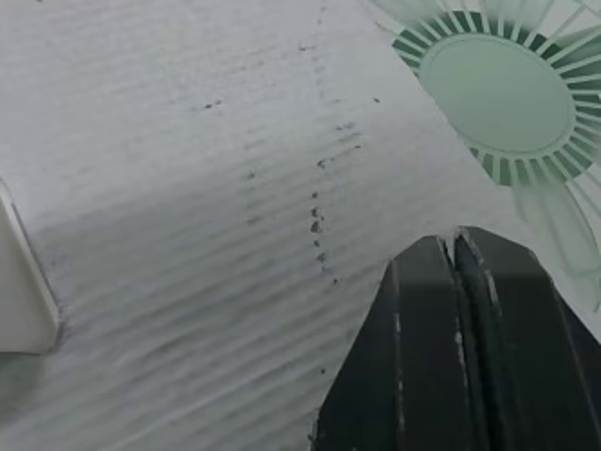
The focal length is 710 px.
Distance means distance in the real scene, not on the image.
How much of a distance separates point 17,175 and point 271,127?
0.036 meters

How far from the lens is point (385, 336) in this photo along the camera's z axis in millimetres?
78

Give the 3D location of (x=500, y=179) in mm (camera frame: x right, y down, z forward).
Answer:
(33, -7, 113)

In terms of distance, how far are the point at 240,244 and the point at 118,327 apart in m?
0.019

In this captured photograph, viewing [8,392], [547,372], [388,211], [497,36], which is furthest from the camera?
[497,36]

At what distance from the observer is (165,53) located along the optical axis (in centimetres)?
11.8

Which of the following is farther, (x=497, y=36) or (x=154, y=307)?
(x=497, y=36)

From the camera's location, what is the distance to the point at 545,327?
7.1 centimetres

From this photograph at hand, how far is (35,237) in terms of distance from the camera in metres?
0.097

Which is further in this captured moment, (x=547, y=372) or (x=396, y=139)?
(x=396, y=139)

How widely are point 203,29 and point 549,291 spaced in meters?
0.074

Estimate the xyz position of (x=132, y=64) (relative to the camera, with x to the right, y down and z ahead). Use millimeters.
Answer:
(-26, -26, 116)

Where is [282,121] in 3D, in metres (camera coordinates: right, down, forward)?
(-0.003, -0.016, 0.113)

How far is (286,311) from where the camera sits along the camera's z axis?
9.5cm

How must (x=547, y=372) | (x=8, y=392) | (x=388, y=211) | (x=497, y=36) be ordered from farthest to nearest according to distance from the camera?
(x=497, y=36), (x=388, y=211), (x=8, y=392), (x=547, y=372)

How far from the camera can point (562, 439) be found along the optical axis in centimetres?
5.9

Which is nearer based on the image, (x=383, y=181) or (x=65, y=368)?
(x=65, y=368)

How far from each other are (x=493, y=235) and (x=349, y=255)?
2.1 cm

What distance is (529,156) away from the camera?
11.7cm

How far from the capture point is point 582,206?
4.42 inches

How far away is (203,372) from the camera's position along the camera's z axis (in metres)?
0.089

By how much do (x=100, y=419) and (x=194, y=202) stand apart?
3.2cm

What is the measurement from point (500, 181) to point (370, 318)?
41 millimetres
